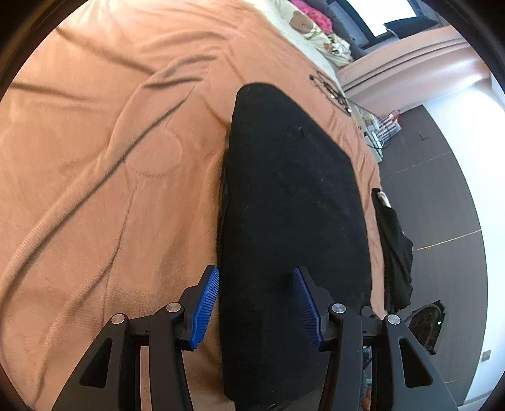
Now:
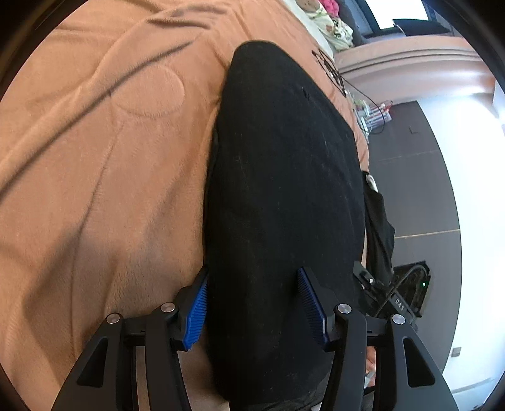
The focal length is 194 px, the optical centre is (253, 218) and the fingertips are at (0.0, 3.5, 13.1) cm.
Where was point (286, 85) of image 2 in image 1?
[283, 128]
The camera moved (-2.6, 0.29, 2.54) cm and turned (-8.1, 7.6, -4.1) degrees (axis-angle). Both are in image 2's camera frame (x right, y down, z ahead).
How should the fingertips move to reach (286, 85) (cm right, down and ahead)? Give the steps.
Same point in image 1: (283, 128)
Lens distortion: too large to triangulate
Depth by eye: about 15.8 cm
Right of the camera: about 3.3 cm
Down from the camera: about -13.1 cm
From the fingertips = (right, down, depth) - fingertips = (3.3, -13.1, 15.8) - (0.0, 3.5, 13.1) = (3.3, -16.6, 2.7) cm
Between the fingers? no
